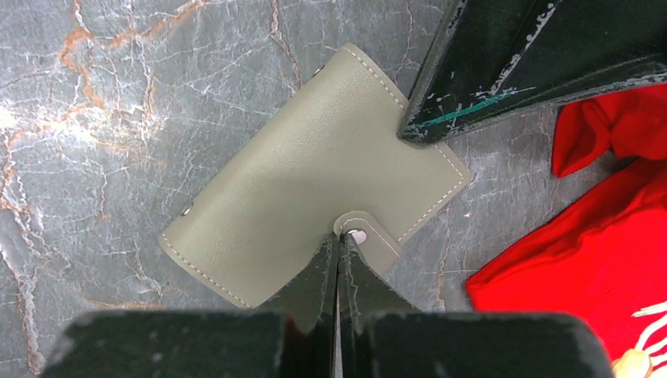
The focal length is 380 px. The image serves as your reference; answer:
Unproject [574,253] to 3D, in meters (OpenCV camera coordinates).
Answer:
(0.128, 0.034, 0.198)

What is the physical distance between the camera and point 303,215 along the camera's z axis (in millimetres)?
150

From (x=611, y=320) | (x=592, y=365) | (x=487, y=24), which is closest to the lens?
(x=592, y=365)

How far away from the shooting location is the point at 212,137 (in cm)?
15.0

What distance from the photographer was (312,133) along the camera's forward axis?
144 millimetres

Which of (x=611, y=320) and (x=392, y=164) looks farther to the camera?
(x=611, y=320)

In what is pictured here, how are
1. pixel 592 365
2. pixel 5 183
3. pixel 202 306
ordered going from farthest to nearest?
1. pixel 202 306
2. pixel 5 183
3. pixel 592 365

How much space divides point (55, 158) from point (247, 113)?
2.73 inches

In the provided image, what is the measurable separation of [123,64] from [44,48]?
0.023 meters

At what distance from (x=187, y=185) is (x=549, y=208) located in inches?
7.53

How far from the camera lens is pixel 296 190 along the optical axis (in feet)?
0.483

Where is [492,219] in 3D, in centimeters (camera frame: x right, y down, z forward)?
(8.6, 1.6, 20.3)

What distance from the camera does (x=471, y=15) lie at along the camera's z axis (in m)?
0.110

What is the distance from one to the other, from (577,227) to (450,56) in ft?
0.483

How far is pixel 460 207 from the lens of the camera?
7.66 inches

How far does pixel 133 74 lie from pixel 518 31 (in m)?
0.128

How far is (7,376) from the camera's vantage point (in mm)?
151

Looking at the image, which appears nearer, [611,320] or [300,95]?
[300,95]

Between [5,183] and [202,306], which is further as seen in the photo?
[202,306]

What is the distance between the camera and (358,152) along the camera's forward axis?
0.148 m

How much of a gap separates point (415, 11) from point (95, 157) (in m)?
0.138

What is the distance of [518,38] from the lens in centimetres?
11.1

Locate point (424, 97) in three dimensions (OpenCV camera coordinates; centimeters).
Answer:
(3.2, -3.2, 13.3)
